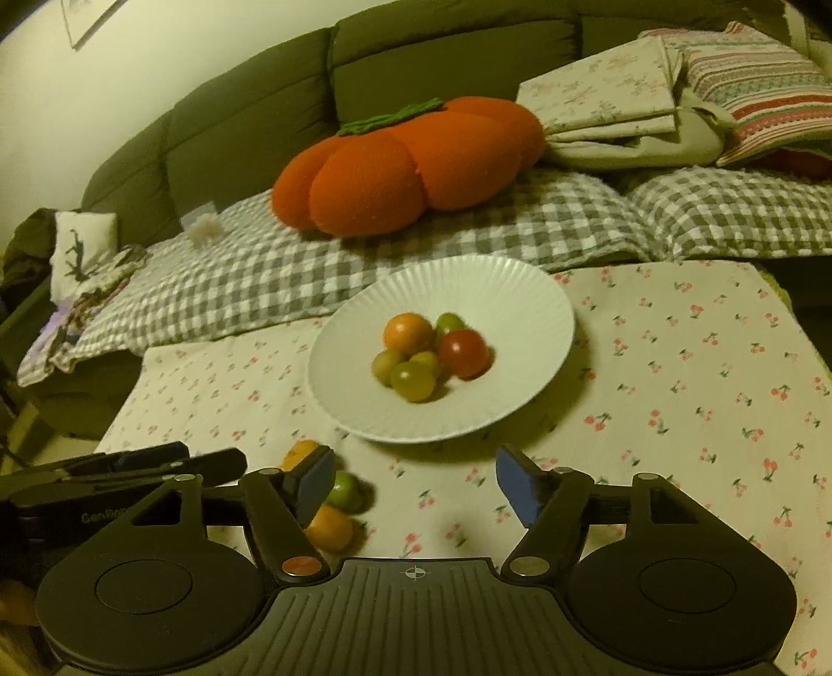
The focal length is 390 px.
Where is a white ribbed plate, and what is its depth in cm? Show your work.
Pixel: (525, 307)
Endpoints: (311, 395), (570, 302)
Span in pixels = √((570 − 311)² + (395 − 302)²) = 275 px
Physical span ≈ 20.3 cm
Distance = focal length × physical span ÷ span in pixels = 390 × 20.3 ÷ 275 = 28.8 cm
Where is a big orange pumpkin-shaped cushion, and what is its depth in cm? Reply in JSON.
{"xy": [400, 166], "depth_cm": 35.1}
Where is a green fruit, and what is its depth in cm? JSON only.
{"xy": [347, 490], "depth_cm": 23.2}
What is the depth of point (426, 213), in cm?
42.1
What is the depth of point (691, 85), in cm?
35.4
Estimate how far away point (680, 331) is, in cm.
26.5
